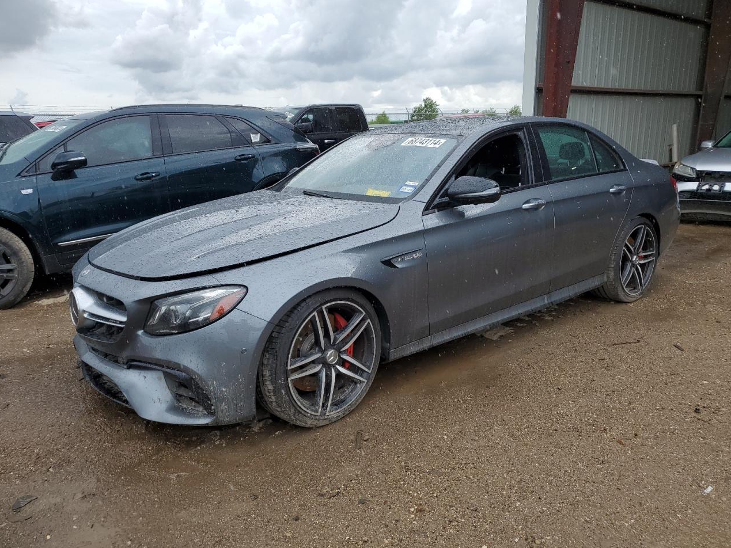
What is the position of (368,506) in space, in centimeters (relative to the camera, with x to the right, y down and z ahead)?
(1, 93, 231)

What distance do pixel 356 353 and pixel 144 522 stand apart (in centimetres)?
125

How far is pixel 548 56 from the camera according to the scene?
8.46 metres

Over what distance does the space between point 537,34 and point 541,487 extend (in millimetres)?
7734

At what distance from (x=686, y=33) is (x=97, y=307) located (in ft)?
44.6

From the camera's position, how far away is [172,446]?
277 cm

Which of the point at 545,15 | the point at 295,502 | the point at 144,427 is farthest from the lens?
the point at 545,15

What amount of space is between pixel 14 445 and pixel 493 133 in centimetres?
315

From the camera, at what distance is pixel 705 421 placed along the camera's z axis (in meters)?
2.88

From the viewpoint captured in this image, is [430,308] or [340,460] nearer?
[340,460]

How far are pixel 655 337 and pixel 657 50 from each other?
1000 cm

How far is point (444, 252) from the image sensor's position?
3164 mm

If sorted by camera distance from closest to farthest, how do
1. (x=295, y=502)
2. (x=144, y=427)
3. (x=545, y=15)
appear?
1. (x=295, y=502)
2. (x=144, y=427)
3. (x=545, y=15)

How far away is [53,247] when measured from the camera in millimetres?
4940

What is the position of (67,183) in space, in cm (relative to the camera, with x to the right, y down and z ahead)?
(-256, -77, 498)

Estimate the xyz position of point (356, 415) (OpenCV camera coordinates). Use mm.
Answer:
(-48, 736, 3020)

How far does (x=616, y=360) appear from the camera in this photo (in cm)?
363

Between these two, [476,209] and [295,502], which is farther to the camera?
[476,209]

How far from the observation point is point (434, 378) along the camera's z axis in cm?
342

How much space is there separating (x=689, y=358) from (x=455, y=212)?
1.79m

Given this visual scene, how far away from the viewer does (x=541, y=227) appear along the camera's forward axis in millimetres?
3672

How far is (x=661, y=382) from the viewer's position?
3305 mm

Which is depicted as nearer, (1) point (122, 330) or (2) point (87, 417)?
(1) point (122, 330)
